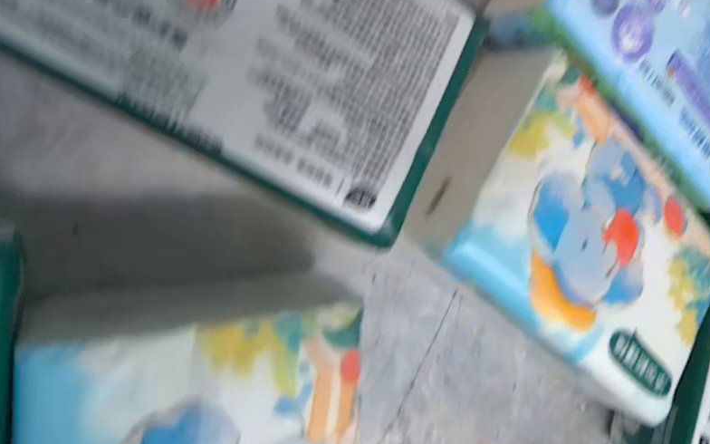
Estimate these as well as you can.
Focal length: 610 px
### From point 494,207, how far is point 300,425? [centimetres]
Approximately 9.2 cm

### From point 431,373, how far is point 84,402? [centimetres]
Approximately 14.3 cm

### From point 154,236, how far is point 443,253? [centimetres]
Approximately 10.1 cm

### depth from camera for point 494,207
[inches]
Approximately 8.7 in

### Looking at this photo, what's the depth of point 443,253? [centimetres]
Approximately 22.4 cm

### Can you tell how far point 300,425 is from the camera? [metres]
Approximately 0.207 m

